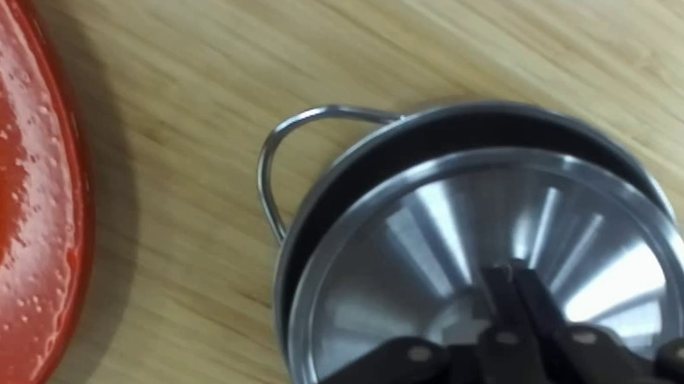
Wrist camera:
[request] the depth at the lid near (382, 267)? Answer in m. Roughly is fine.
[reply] Estimated at 0.18 metres.
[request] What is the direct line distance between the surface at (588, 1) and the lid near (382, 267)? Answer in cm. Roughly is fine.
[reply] They're about 11 centimetres apart.
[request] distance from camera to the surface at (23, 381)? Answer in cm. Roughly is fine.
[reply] The depth is 24 centimetres.
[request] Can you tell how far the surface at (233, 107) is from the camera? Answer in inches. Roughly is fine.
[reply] I'd say 9 inches.
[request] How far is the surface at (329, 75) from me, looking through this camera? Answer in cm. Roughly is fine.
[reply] I'd estimate 21 centimetres.
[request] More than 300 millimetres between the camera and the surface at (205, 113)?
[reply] no
